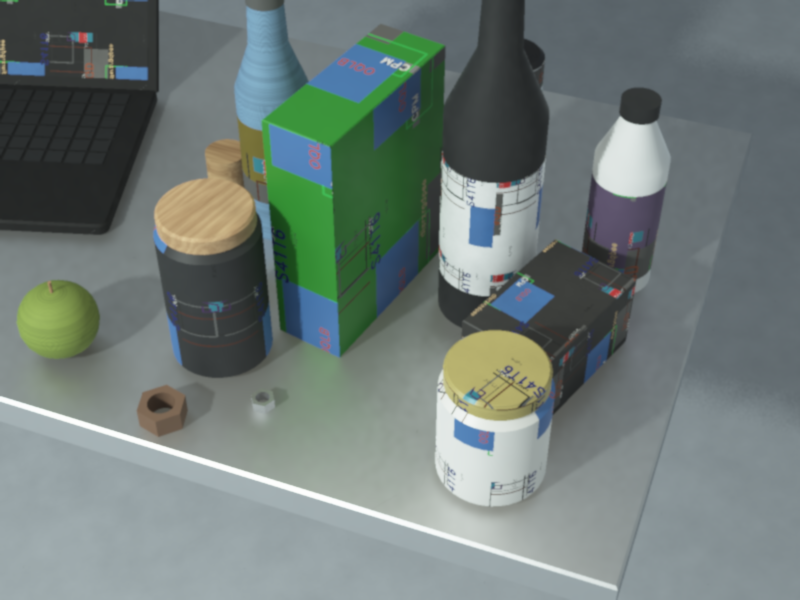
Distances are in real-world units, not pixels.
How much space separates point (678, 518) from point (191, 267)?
1.045 meters

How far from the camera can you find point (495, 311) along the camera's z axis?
3.050 ft

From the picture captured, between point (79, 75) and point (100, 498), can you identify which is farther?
point (100, 498)

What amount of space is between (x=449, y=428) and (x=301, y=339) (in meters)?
0.199

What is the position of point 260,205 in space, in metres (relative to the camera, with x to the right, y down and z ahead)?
(-0.117, -0.079, 1.068)

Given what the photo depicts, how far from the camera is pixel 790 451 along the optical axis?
1.820m

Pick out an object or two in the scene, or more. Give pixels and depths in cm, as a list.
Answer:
- nut [158,402]: 94.4 cm

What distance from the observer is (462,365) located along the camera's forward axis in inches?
33.01

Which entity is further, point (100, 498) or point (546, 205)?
point (100, 498)

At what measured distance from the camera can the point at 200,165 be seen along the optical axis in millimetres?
1168

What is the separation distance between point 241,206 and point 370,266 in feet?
0.399

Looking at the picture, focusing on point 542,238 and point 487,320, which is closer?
point 487,320

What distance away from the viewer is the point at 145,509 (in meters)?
1.744

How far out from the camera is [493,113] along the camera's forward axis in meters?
0.875

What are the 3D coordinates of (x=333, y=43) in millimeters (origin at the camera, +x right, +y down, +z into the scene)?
(-137, -527, 2611)

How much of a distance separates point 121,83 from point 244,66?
0.286 m

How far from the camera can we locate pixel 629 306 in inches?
38.22

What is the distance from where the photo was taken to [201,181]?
3.027 ft
